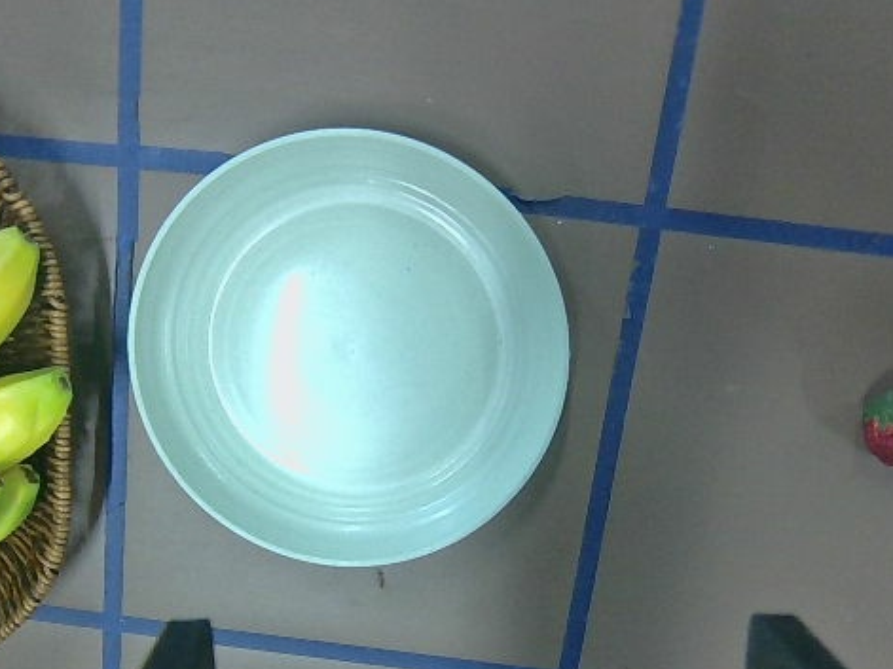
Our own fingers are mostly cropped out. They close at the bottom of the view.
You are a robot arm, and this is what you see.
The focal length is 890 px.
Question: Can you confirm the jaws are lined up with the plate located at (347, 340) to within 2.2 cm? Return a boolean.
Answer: false

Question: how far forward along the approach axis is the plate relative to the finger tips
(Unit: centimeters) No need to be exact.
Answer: 26 cm

